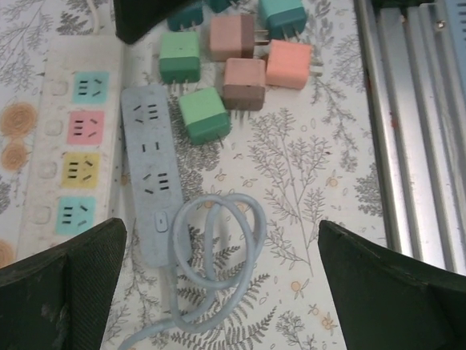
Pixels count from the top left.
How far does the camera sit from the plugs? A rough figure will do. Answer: about 12in
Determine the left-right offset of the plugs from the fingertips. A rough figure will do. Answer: right: 1in
